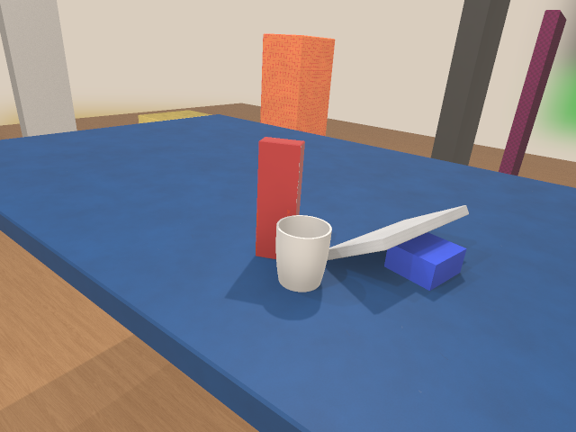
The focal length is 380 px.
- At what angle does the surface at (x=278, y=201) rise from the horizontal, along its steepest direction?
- ~90 deg
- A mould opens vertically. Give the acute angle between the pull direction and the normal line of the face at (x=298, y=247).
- ~89 deg
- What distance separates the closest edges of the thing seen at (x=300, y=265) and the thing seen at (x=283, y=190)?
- ~0.007 m
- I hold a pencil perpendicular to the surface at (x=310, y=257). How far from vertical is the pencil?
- ~87 deg
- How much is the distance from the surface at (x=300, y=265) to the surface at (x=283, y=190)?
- ~0.075 m
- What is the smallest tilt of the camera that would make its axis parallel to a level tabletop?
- ~23 deg
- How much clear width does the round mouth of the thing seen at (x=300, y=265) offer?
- ~0.044 m
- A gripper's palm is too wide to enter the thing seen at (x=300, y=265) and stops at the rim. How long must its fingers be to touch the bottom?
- ~0.047 m
